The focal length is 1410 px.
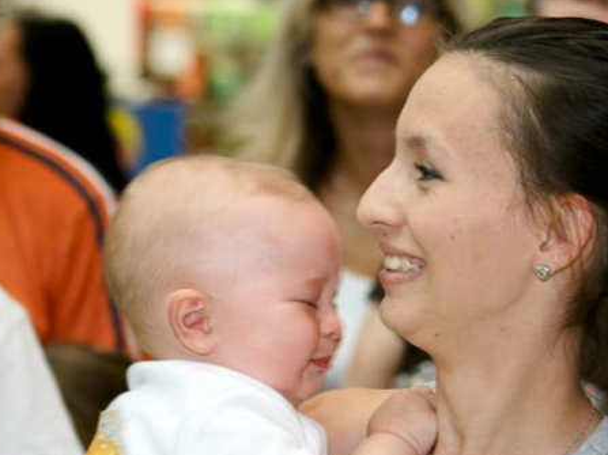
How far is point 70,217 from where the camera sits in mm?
2969

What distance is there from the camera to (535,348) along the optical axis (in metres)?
1.68

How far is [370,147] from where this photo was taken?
11.1 feet

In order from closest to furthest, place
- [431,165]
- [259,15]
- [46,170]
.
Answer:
[431,165], [46,170], [259,15]

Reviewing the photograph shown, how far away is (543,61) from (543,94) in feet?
0.16

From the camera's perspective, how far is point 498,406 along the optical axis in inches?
66.7

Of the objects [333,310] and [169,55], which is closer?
[333,310]

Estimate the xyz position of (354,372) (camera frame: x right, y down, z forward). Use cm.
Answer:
(10, 28, 272)

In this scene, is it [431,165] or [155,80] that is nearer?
[431,165]

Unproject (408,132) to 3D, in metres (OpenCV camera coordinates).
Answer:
(0.12, -0.11, 1.66)

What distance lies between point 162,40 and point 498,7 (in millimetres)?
2311

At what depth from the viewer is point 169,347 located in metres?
1.79

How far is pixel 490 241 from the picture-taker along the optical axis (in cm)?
161

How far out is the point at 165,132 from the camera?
7000mm

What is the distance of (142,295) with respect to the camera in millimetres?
1795

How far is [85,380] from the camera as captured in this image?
278 centimetres

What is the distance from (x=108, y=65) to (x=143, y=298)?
840 cm

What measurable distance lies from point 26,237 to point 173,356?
3.99ft

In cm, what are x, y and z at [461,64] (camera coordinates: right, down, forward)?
(18, -19, 167)

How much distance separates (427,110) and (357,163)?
1.76 metres

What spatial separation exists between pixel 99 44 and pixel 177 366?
8.68 metres

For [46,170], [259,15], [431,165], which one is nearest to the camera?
[431,165]

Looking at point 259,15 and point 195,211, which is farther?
point 259,15
